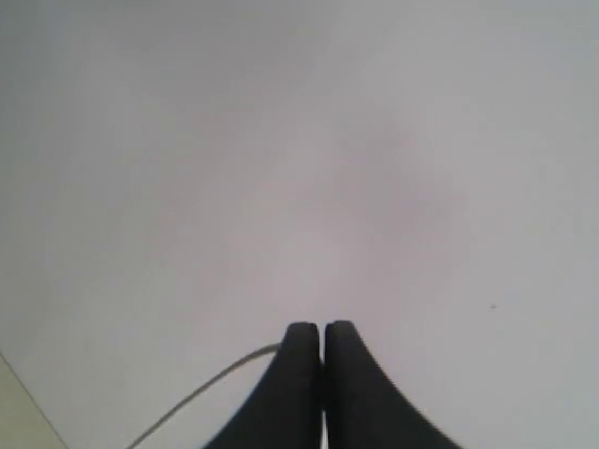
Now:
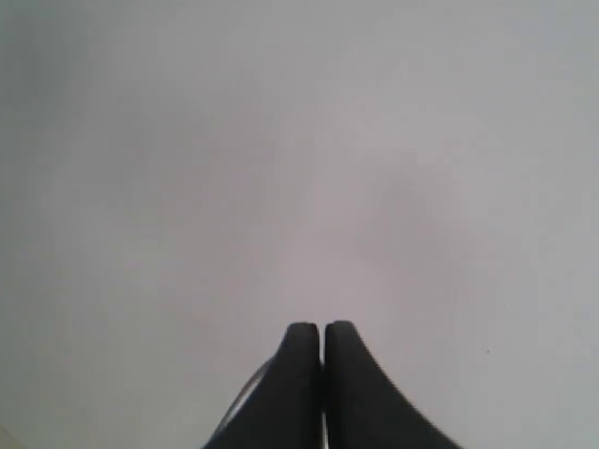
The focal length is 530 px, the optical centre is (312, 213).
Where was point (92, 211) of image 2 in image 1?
[84, 21]
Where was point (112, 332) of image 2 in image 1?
[74, 169]
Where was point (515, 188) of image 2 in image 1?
out of view
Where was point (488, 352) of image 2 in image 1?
[500, 307]
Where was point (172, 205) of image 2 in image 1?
[183, 41]
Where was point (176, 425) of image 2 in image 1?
[122, 288]
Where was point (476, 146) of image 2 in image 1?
[576, 73]
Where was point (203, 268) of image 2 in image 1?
[201, 126]
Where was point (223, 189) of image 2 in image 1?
[252, 40]
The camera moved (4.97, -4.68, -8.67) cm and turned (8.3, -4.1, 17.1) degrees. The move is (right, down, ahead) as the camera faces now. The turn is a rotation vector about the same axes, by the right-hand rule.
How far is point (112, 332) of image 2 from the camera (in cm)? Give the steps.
Same point in image 1: (74, 169)
Lens distortion: small
Corrected for the turn = (74, 169) rotated by (-8.3, 4.1, -17.1) degrees = (125, 310)
Disparity in y = 310 - 332 = -22 px
Pixels from centre = 310 - 213 = 97 px
Depth = (focal length · move down - pixels from centre · move ahead) / disparity = (530 · (-4.68) - 97 · (-8.67)) / (-22) = (-2480.4 - (-840.99)) / (-22) = -1639.41 / (-22) = 74.5 cm
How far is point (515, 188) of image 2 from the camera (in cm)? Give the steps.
Same point in image 1: out of view, so can't triangulate
Depth ≈ 50.6 cm
